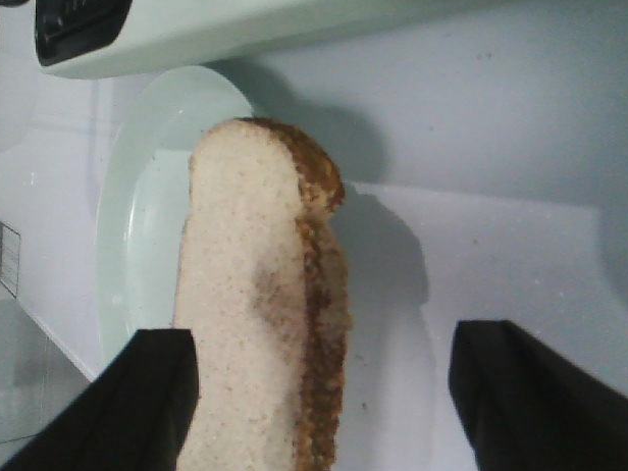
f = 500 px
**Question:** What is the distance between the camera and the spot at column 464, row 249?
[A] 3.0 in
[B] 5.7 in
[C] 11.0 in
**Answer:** [B]

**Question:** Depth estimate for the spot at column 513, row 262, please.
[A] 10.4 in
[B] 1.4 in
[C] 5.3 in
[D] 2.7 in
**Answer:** [C]

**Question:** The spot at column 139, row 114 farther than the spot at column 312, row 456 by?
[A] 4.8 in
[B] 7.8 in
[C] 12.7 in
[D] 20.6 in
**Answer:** [A]

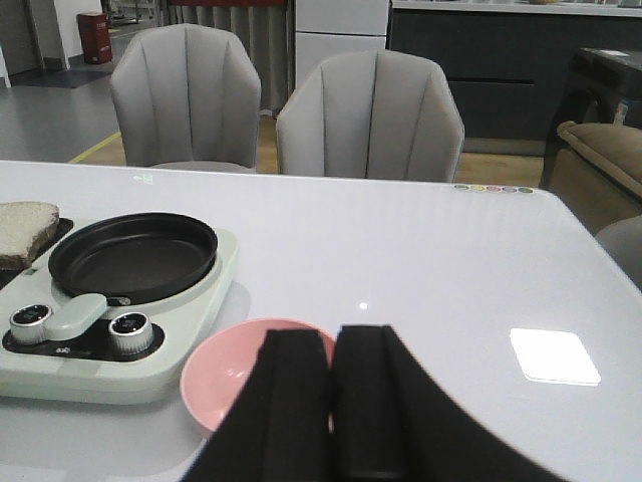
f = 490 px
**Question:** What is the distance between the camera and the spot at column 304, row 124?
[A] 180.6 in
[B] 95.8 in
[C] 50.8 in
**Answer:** [C]

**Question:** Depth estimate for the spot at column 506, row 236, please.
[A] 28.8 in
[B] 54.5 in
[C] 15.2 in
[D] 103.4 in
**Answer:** [A]

